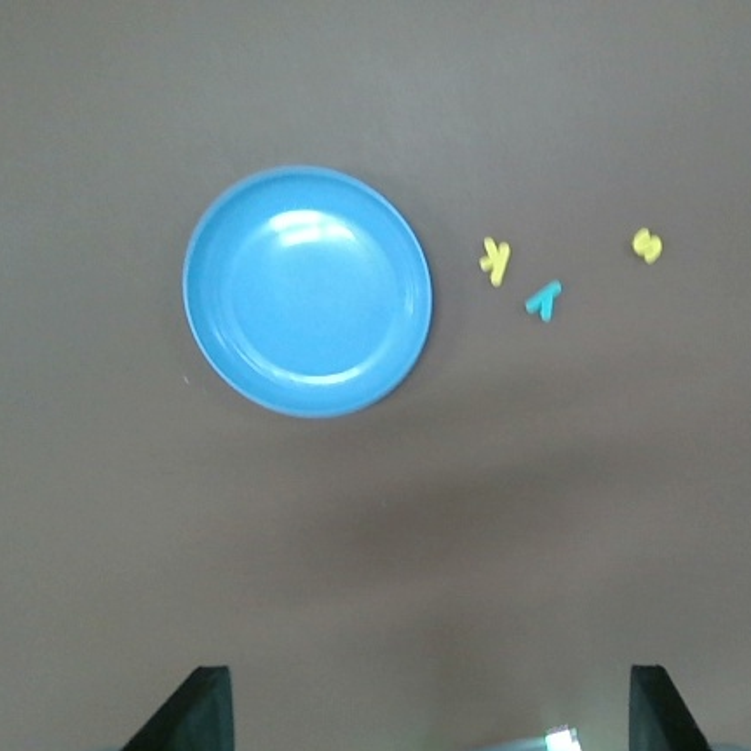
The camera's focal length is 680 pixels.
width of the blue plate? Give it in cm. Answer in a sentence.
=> The breadth of the blue plate is about 20 cm.
